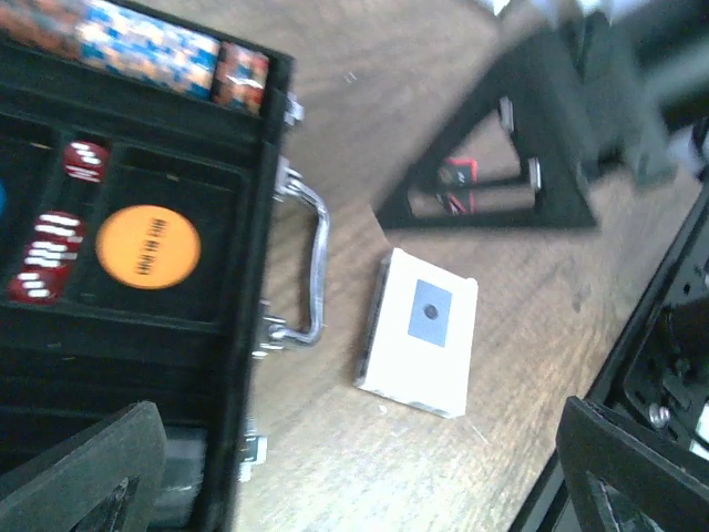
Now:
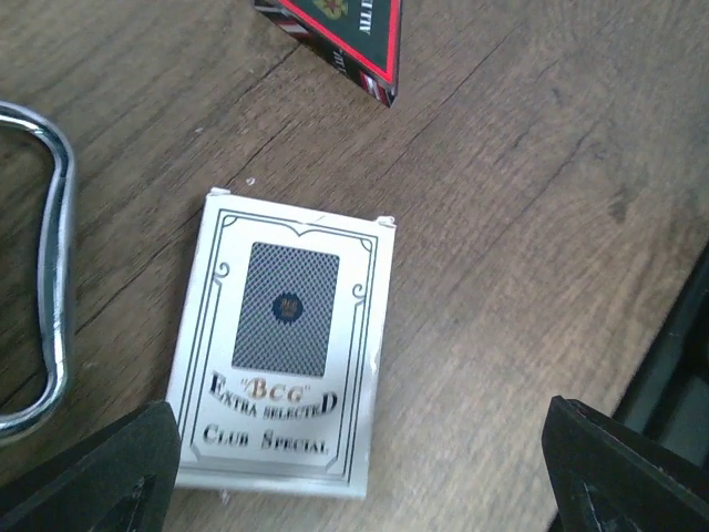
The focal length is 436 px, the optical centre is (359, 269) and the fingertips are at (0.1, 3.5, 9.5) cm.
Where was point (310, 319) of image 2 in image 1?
[440, 320]
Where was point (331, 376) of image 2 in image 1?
[448, 348]
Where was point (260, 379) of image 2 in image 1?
[419, 342]
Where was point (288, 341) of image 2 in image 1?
[431, 328]
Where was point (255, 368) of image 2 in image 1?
[417, 337]
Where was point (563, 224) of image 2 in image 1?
[549, 306]
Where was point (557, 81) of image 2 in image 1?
[546, 234]
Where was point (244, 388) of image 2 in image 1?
[412, 345]
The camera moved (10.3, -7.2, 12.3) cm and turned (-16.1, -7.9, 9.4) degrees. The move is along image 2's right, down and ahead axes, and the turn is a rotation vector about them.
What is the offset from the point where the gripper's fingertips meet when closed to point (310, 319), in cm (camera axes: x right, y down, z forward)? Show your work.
Match in image 1: (440, 320)
Lens distortion: small
Corrected for the turn = (440, 320) rotated by (16.1, 7.9, -9.4) degrees = (503, 177)
Disparity in x = 503 − 310 = 193 px
Pixels from centre = 503 − 359 = 144 px
Depth = (focal length × move right − pixels from centre × move ahead) / disparity = (436 × 10.3 − 144 × 12.3) / 193 = (4490.8 − 1771.2) / 193 = 2719.6 / 193 = 14.1 cm
Right of the camera = (x − centre x) × depth / focal length = (310 − 359) × 14.1 / 436 = -1.6 cm
Down from the camera = (y − centre y) × depth / focal length = (319 − 269) × 14.1 / 436 = 1.6 cm
Offset = (right, down, depth) − fingertips = (-1.6, 1.6, 14.1) − (0.1, 3.5, 9.5) = (-1.7, -1.9, 4.6) cm
If I closed now, would that point be between the fingertips? no
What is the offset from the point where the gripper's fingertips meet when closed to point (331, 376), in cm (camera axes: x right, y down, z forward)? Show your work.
Match in image 1: (448, 348)
Lens distortion: small
Corrected for the turn = (448, 348) rotated by (16.1, 7.9, -9.4) degrees = (514, 204)
Disparity in x = 514 − 331 = 183 px
Pixels from centre = 514 − 359 = 155 px
Depth = (focal length × move right − pixels from centre × move ahead) / disparity = (436 × 10.3 − 155 × 12.3) / 183 = (4490.8 − 1906.5) / 183 = 2584.3 / 183 = 14.1 cm
Right of the camera = (x − centre x) × depth / focal length = (331 − 359) × 14.1 / 436 = -0.9 cm
Down from the camera = (y − centre y) × depth / focal length = (376 − 269) × 14.1 / 436 = 3.5 cm
Offset = (right, down, depth) − fingertips = (-0.9, 3.5, 14.1) − (0.1, 3.5, 9.5) = (-1.0, 0.0, 4.6) cm
If I closed now, would that point be between the fingertips? no
